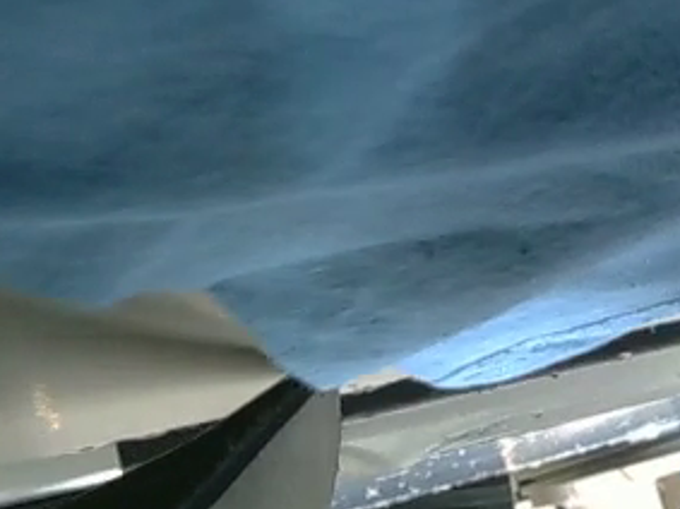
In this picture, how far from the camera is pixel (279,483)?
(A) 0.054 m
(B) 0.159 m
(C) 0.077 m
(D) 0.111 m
(D)
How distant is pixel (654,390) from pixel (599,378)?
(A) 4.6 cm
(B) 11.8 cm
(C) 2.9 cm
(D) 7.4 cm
(D)
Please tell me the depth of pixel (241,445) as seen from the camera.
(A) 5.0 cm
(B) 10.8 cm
(B)
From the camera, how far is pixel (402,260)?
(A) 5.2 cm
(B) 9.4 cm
(B)
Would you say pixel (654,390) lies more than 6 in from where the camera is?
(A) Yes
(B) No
(A)
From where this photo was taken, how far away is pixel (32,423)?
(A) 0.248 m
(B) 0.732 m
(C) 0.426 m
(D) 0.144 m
(D)
